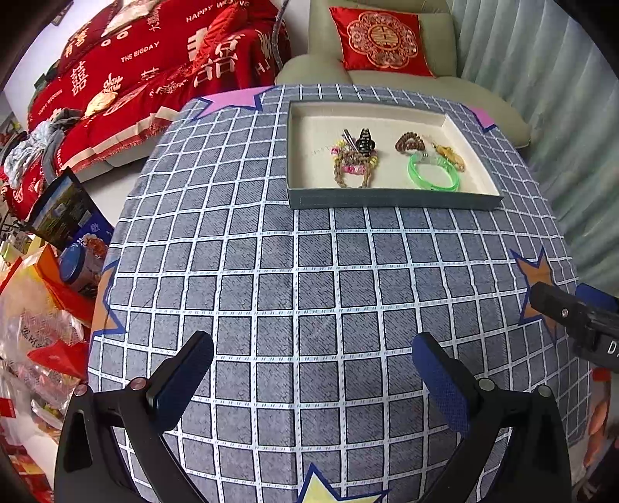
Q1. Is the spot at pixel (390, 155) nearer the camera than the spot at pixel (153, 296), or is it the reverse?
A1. That's the spot at pixel (153, 296).

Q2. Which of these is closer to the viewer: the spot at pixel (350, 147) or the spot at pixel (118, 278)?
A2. The closer one is the spot at pixel (118, 278).

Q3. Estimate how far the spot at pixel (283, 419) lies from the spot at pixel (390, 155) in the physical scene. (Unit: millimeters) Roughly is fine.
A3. roughly 344 mm

